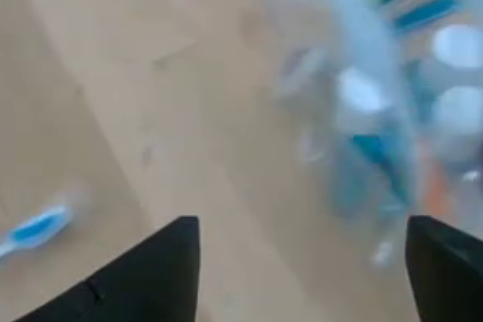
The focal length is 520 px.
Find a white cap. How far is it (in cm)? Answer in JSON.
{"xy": [461, 109], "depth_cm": 18.9}
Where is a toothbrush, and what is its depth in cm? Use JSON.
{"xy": [39, 230], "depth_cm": 27.5}
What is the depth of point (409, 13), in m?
0.214
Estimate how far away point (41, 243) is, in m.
0.274
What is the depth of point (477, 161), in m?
0.190
